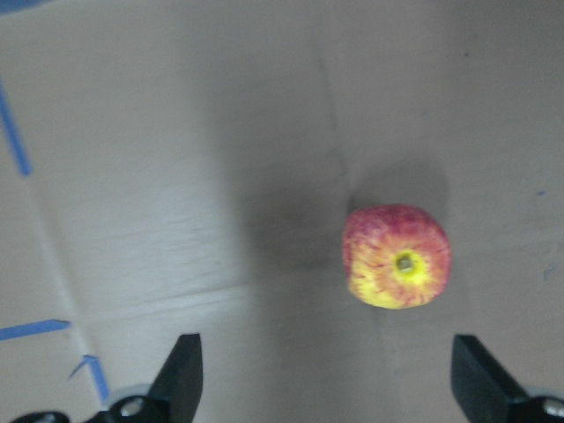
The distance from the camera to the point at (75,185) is 10.0 inches.
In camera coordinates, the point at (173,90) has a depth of 9.5 inches.
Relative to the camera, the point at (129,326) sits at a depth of 10.7 inches.
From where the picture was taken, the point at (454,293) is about 10.3 inches away.
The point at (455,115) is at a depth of 9.5 inches.
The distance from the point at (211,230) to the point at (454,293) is 6.2 inches.
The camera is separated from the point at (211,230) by 10.2 inches.
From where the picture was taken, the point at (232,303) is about 10.5 inches away.
